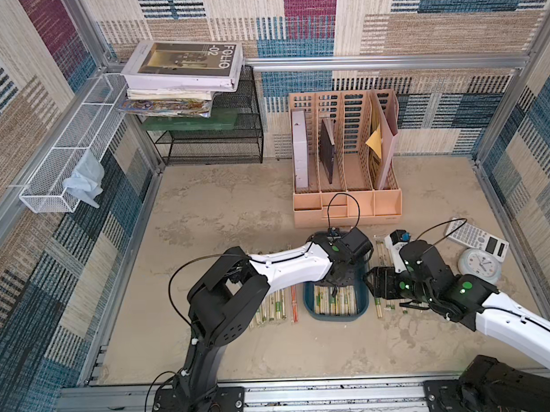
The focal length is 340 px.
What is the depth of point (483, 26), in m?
0.908
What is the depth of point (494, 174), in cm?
119.9
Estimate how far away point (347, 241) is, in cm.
74.7
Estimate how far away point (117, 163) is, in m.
1.031
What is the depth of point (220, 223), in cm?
107.2
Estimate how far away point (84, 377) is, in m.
0.841
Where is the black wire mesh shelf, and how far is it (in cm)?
(244, 145), 122.1 cm
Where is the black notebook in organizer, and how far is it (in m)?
(327, 144), 1.036 m
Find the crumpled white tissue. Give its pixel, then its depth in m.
(84, 183), 0.673 m
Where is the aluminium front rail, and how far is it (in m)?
(363, 403), 0.766 m
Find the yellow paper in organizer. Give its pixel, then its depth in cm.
(374, 142), 90.3 cm
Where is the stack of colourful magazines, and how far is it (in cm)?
(165, 103), 84.3 cm
